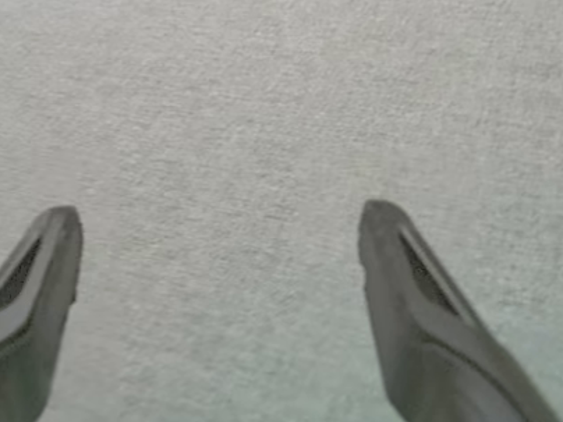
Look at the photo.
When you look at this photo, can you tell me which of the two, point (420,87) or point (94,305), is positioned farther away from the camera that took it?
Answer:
point (420,87)
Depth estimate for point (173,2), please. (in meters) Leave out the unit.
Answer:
0.304
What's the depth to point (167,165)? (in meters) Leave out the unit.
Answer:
0.216
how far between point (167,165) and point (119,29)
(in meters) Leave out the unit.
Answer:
0.102
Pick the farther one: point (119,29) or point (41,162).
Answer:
point (119,29)
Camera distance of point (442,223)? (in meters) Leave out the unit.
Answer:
0.187
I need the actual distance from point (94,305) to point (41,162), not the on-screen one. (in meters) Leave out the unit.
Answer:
0.069
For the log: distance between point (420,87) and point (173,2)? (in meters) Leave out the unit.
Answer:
0.131
